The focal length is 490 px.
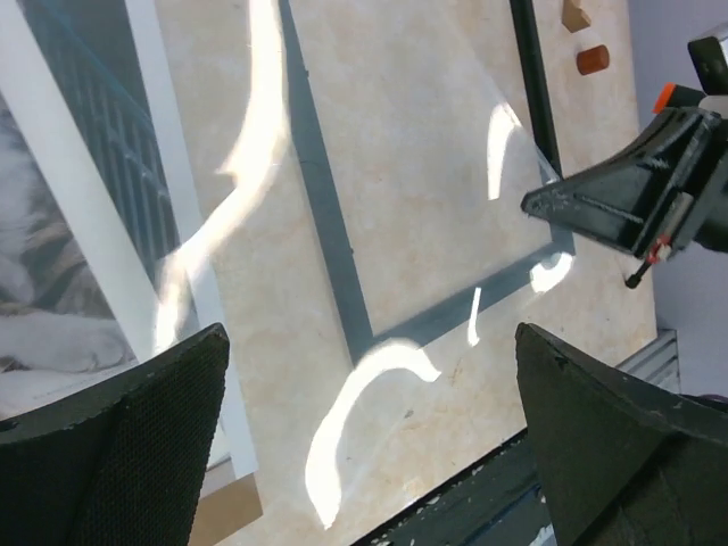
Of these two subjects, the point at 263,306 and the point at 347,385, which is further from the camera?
the point at 347,385

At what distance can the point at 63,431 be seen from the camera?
0.07m

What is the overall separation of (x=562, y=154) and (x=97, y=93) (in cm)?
50.4

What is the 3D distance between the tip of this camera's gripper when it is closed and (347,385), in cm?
24.0

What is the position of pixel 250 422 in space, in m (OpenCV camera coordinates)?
(-0.075, 0.099, 0.327)

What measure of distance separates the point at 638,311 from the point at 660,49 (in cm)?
41.2

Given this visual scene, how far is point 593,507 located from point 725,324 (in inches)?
33.07

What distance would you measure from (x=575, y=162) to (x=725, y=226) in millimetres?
317

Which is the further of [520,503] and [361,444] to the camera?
[520,503]

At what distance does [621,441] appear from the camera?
0.281 ft

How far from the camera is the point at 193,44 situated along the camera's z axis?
30.6cm

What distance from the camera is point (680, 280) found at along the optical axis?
0.79 m

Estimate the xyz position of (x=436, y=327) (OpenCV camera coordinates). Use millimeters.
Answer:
(65, 49, 442)

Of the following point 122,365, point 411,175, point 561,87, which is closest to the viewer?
point 122,365

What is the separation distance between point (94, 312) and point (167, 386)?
7.65 inches

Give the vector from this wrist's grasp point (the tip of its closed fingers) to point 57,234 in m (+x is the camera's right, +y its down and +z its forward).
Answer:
(-0.162, -0.039, 0.108)

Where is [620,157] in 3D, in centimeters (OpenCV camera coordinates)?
(17.2, -7.8, 32.5)

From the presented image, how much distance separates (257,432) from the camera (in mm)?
330

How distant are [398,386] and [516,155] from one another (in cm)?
28.5

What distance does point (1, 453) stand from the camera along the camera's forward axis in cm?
5.8

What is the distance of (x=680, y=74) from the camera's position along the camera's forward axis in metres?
0.74

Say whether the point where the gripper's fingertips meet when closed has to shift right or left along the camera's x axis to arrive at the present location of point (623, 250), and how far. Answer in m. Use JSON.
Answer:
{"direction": "right", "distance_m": 0.178}

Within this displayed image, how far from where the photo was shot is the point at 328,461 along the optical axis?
367 mm

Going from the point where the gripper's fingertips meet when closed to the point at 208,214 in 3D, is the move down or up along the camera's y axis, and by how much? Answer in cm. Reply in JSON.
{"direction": "up", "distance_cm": 5.6}

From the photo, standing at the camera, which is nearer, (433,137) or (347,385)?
(347,385)

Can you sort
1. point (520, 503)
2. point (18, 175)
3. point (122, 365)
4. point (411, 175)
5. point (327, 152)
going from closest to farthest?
1. point (18, 175)
2. point (122, 365)
3. point (327, 152)
4. point (411, 175)
5. point (520, 503)

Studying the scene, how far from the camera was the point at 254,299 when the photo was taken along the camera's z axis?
0.33 meters
